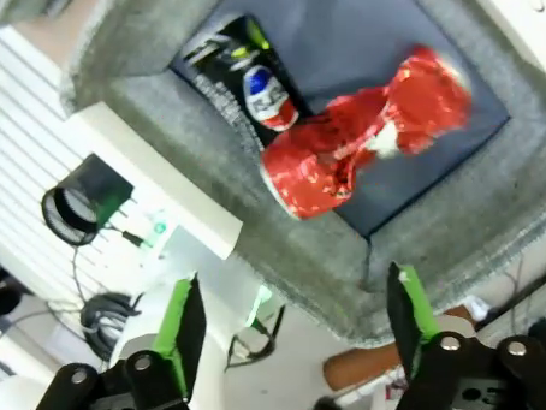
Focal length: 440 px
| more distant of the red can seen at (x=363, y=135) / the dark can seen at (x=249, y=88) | the dark can |
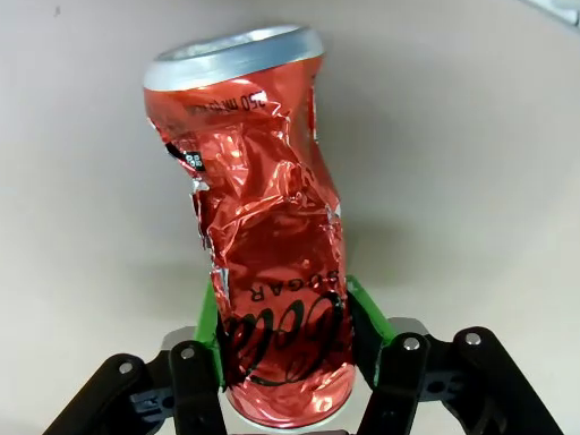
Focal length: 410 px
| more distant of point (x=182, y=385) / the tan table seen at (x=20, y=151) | the tan table seen at (x=20, y=151) |
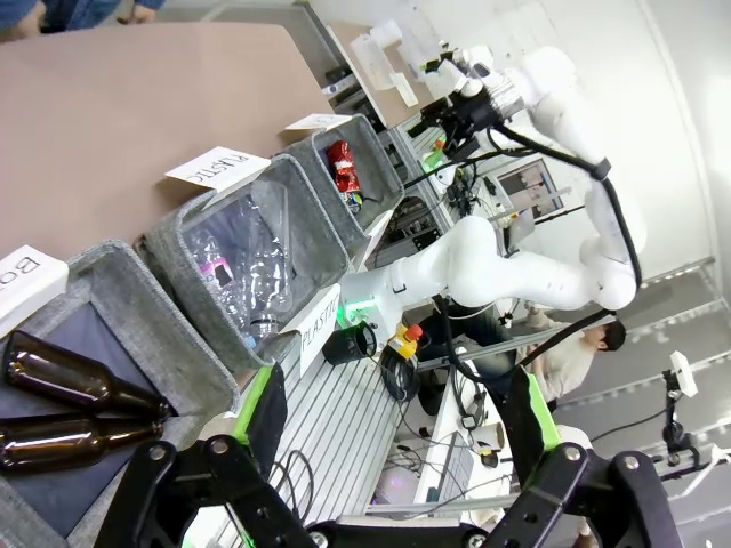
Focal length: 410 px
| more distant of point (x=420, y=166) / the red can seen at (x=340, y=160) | point (x=420, y=166) |
